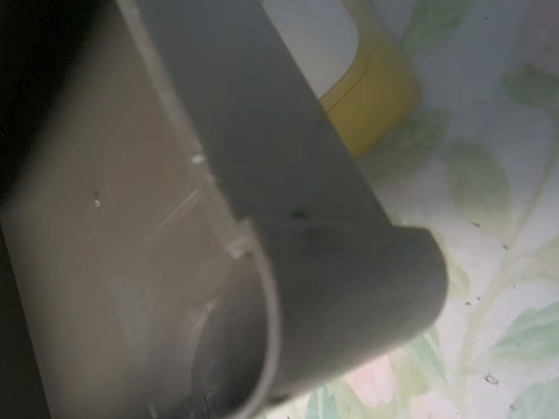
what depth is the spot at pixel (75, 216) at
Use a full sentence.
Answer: The spot at pixel (75, 216) appears at a camera distance of 6.7 inches.
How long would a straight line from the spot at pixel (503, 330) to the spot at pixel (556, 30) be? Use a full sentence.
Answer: The real-world distance between the spot at pixel (503, 330) and the spot at pixel (556, 30) is approximately 5.2 inches.
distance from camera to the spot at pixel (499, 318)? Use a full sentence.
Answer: The distance between the lens and the spot at pixel (499, 318) is 8.7 inches.
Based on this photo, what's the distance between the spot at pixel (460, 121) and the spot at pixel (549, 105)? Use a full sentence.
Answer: Going straight from the spot at pixel (460, 121) to the spot at pixel (549, 105) covers 1.5 inches.
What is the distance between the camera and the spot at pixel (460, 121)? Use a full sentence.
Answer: The distance from the camera to the spot at pixel (460, 121) is 9.4 inches.
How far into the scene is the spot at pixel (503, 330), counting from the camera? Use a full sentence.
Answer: In this image, the depth of the spot at pixel (503, 330) is roughly 8.7 inches.
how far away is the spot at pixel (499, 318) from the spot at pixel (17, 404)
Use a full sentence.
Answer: The estimated distance from the spot at pixel (499, 318) to the spot at pixel (17, 404) is 9.5 inches.
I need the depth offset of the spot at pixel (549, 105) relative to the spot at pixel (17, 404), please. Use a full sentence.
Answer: How much farther the spot at pixel (549, 105) is than the spot at pixel (17, 404) from the camera: 1.3 inches.
